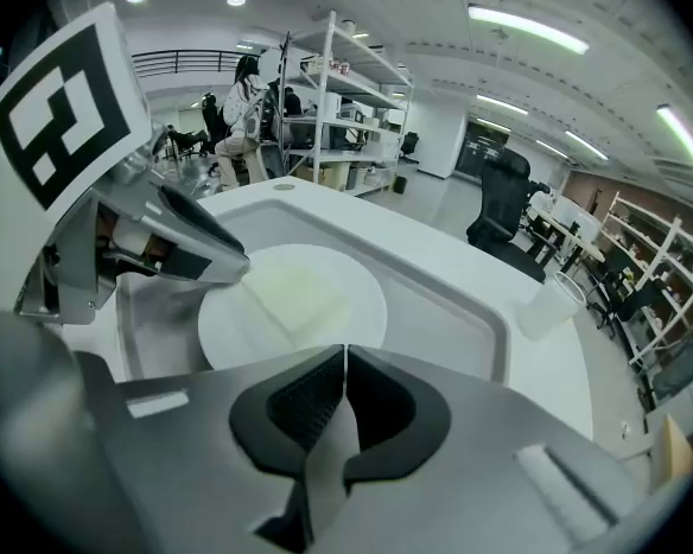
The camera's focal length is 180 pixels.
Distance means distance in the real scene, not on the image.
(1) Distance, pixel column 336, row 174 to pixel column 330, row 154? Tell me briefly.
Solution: About 23 cm, straight-line.
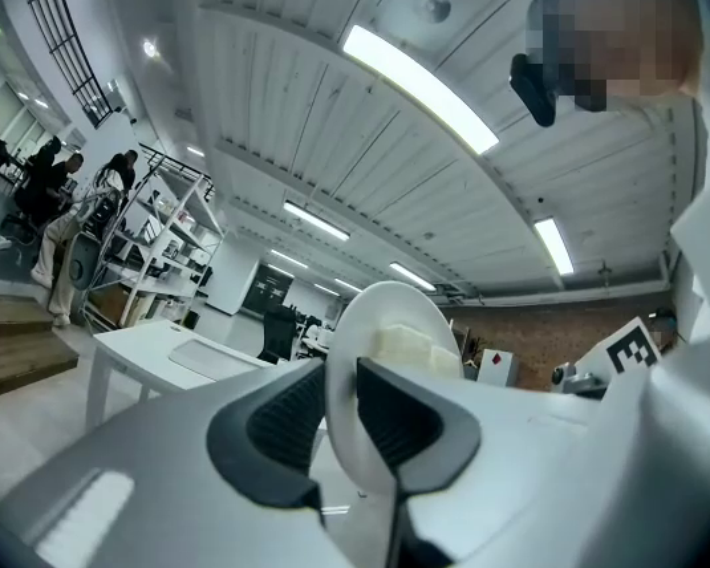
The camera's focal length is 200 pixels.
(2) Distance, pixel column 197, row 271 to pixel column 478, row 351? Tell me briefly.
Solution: About 496 cm, straight-line.
